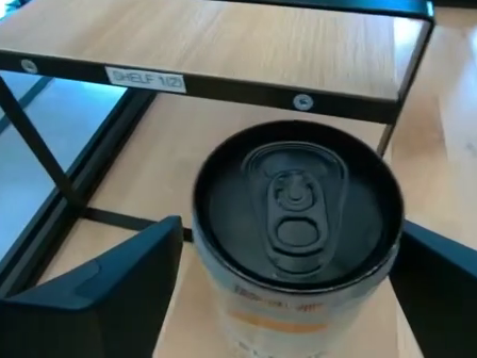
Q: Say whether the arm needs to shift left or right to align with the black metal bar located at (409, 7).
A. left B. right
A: B
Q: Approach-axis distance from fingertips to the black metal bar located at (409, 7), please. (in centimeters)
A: 1.6 centimeters.
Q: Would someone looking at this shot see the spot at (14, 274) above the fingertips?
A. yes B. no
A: B
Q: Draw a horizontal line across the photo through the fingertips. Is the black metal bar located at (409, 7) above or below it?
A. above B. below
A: A
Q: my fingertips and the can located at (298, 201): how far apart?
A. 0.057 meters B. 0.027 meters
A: B
